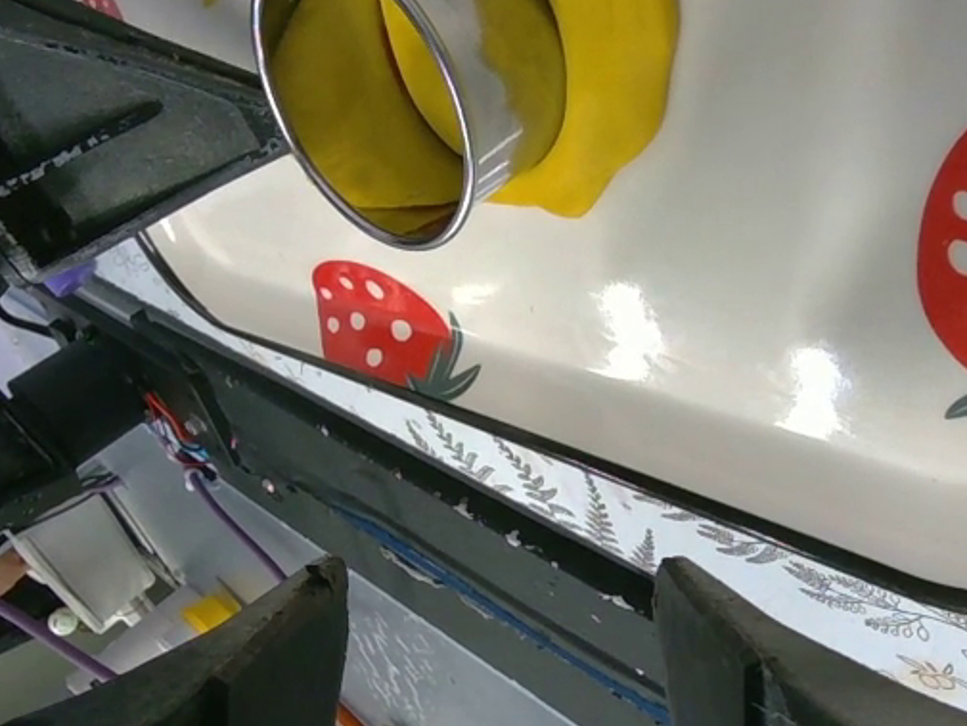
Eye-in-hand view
Query: Say the depth of the white strawberry tray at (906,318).
Result: 15.2 cm
Query: Need the left-right offset of the white strawberry tray wrt the fingertips.
Result: 7.5 cm to the right
